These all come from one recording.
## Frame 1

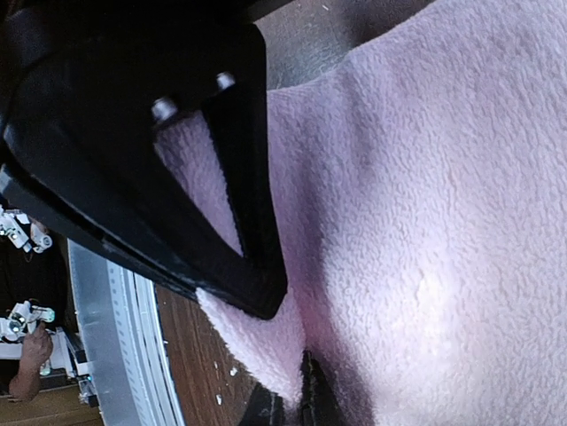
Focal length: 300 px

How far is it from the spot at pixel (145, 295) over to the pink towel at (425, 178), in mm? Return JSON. {"value_mm": 219}
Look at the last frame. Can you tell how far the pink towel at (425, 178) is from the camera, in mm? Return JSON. {"value_mm": 77}
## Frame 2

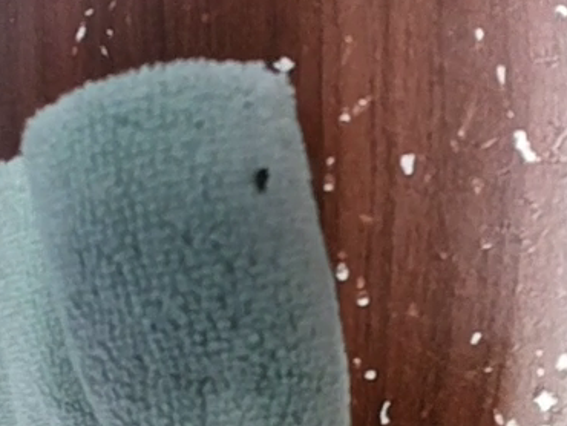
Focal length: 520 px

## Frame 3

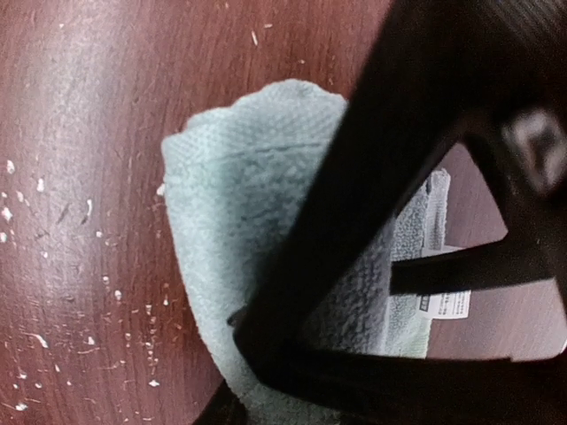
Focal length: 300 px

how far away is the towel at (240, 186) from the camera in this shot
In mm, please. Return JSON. {"value_mm": 54}
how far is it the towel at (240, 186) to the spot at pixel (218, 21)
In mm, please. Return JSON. {"value_mm": 63}
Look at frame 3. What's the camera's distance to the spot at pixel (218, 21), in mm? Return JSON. {"value_mm": 80}
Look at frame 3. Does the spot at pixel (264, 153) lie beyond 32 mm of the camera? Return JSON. {"value": true}
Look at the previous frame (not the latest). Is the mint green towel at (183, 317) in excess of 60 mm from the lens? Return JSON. {"value": true}
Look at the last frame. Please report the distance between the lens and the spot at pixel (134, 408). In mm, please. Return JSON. {"value_mm": 93}
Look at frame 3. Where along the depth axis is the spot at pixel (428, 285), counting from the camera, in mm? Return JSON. {"value_mm": 85}
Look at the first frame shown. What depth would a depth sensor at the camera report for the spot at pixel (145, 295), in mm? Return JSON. {"value_mm": 216}
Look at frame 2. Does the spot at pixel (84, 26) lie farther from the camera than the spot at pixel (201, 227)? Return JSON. {"value": true}
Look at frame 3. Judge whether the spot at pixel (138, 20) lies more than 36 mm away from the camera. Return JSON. {"value": true}
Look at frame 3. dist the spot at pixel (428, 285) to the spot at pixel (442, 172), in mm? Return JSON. {"value_mm": 54}
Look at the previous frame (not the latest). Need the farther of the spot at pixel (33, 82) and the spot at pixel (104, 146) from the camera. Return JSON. {"value": "spot at pixel (33, 82)"}
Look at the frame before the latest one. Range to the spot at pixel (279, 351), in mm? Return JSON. {"value_mm": 80}
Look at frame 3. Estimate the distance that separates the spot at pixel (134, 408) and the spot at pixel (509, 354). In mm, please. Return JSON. {"value_mm": 284}
